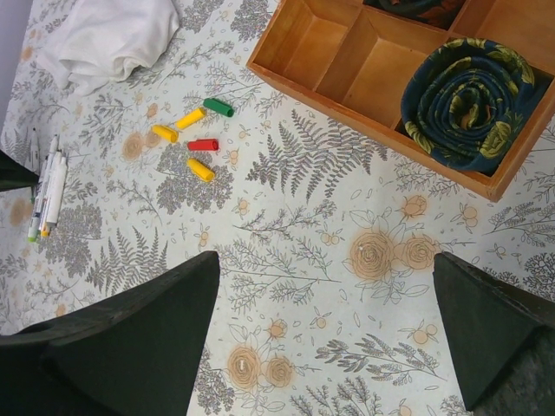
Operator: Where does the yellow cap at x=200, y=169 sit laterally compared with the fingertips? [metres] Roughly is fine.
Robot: For the yellow cap at x=200, y=169: 0.14 metres to the left.
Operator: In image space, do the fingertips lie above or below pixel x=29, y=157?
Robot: In the image, the fingertips are below pixel x=29, y=157.
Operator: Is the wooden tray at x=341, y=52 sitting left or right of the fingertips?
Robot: Right.
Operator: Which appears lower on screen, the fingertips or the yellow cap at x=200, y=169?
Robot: The fingertips are lower in the photo.
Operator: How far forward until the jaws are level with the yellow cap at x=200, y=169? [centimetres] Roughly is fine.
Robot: Roughly 22 centimetres ahead of the tips.
